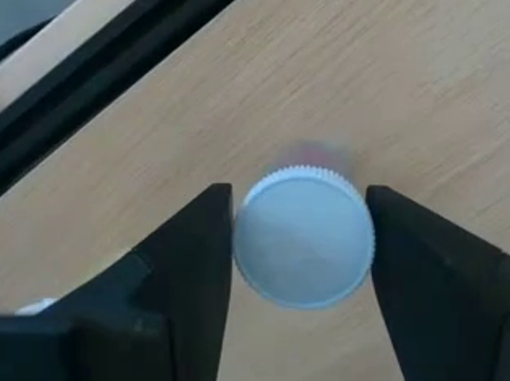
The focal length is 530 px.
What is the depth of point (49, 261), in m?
0.18
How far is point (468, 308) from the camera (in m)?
0.07
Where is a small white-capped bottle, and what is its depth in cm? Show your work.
Location: (301, 235)
Edges: (273, 170), (332, 303)
Apparent size = sqrt((332 - 273)**2 + (303 - 170)**2) = 145 px
True size ~ 2.7 cm
Distance from the camera = focal length * true size / apparent size = 530 * 2.7 / 145 = 9.9 cm
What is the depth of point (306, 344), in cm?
16.7
